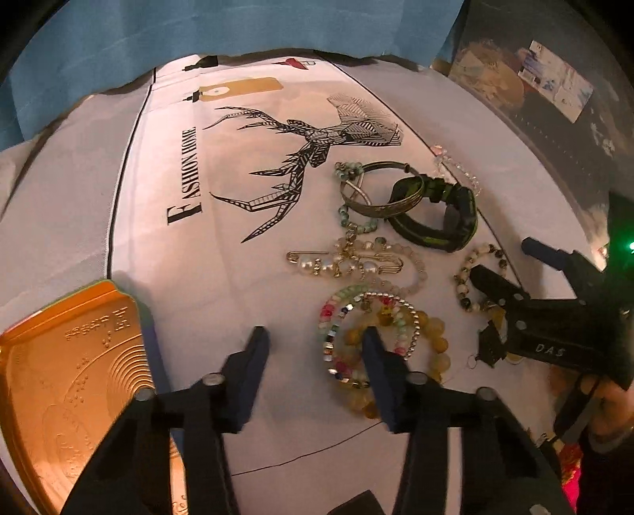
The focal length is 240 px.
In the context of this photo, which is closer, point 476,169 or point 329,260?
point 329,260

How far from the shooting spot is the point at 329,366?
0.123 m

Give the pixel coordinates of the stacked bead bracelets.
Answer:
(380, 329)

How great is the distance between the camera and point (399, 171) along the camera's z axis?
7.94 inches

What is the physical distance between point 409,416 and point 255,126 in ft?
0.832

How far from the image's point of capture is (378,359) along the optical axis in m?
0.092

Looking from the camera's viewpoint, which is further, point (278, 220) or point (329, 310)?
point (278, 220)

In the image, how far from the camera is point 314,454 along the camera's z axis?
0.336 ft

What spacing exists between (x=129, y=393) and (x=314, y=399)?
0.111 metres

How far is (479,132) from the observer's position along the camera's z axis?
295mm

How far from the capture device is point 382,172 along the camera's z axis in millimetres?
197

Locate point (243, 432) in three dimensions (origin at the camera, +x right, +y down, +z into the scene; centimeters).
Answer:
(-3.8, 8.6, 10.4)

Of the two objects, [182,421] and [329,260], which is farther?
[329,260]

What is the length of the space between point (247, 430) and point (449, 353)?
0.429 feet

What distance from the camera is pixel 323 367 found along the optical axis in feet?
0.409

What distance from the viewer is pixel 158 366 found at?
0.343ft

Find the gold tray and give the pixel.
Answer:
(67, 380)

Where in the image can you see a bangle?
(377,198)

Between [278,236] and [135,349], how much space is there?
4.62 inches

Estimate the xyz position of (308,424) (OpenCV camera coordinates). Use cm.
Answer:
(-0.4, 8.2, 11.0)
